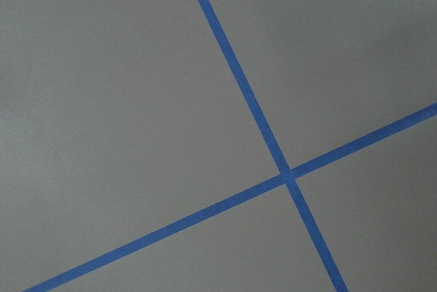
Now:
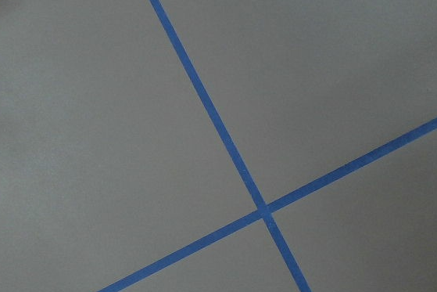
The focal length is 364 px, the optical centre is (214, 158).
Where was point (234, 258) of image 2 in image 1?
[252, 226]
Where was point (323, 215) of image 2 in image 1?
[353, 183]
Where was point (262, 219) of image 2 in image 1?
[285, 185]
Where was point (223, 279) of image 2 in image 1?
[239, 248]
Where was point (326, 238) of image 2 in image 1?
[355, 208]
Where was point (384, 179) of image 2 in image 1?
[423, 146]
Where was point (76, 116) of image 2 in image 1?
[78, 61]
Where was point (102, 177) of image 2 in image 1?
[106, 131]
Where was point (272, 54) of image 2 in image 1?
out of view
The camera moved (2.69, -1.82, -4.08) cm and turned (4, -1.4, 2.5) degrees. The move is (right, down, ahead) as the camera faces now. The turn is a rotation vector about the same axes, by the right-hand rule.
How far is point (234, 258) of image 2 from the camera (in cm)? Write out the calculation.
Match in image 1: (252, 226)
Lens distortion: small
Without the rotation = (252, 226) rotated by (-4, 1.4, -2.5) degrees = (265, 251)
Shift in x = 265 - 234 = 31 px
Pixels from centre = 265 - 214 = 51 px
Depth = (focal length * move right - pixels from centre * move ahead) / shift = (364 * 2.69 - 51 * (-4.08)) / 31 = (979.16 - (-208.08)) / 31 = 1187.24 / 31 = 38.3 cm
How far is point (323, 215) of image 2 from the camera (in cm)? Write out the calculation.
Match in image 1: (353, 183)
Lens distortion: small
Without the rotation = (353, 183) rotated by (-4, 1.4, -2.5) degrees = (366, 203)
Shift in x = 366 - 323 = 43 px
Pixels from centre = 366 - 214 = 152 px
Depth = (focal length * move right - pixels from centre * move ahead) / shift = (364 * 2.69 - 152 * (-4.08)) / 43 = (979.16 - (-620.16)) / 43 = 1599.32 / 43 = 37.2 cm
